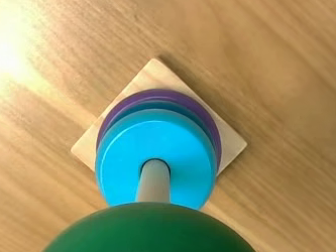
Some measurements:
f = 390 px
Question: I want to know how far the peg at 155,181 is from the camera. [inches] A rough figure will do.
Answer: approx. 7 inches

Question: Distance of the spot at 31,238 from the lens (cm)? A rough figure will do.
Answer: approx. 29 centimeters

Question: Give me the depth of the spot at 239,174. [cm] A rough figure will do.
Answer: approx. 28 centimeters

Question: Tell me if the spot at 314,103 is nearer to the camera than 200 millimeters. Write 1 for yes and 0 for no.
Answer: 0

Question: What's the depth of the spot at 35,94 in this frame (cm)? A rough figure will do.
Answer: approx. 27 centimeters

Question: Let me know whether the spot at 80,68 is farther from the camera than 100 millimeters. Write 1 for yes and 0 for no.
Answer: 1

